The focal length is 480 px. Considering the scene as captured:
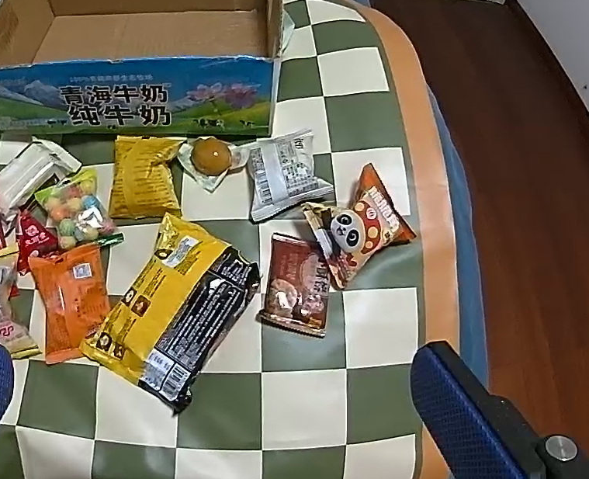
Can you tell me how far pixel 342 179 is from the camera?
0.549 meters

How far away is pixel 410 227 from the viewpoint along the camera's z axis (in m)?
0.534

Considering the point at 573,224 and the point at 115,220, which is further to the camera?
the point at 573,224

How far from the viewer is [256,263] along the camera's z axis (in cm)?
50.9

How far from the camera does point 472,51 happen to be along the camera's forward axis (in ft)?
6.283

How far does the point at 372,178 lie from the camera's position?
0.538 metres

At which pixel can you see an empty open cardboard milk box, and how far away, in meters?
[122, 104], 0.482 meters

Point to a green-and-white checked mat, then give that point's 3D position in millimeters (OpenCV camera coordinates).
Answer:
(293,425), at (4, 185, 455)

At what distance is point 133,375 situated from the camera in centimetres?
44.9

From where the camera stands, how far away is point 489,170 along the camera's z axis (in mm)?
1636

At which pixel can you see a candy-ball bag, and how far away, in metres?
[80,212], 0.498 metres

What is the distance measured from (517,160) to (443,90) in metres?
0.400

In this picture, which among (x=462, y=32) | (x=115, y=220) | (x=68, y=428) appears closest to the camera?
(x=68, y=428)

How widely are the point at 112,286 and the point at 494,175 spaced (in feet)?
4.888

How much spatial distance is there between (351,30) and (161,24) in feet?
0.905

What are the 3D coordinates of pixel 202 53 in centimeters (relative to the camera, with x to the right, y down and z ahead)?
(-11.8, -24.9, 60.3)

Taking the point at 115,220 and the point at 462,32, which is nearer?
the point at 115,220

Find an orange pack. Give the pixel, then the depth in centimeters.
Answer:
(67,301), 46.6 centimeters

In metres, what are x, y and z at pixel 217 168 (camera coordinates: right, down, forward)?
(-0.086, -0.080, 0.534)

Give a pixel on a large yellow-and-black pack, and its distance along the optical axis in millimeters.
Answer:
[172,310], 471 millimeters

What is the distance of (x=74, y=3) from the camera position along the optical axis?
1.958ft

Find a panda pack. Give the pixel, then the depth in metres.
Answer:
(362, 235), 0.517 metres

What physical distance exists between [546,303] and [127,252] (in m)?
1.408
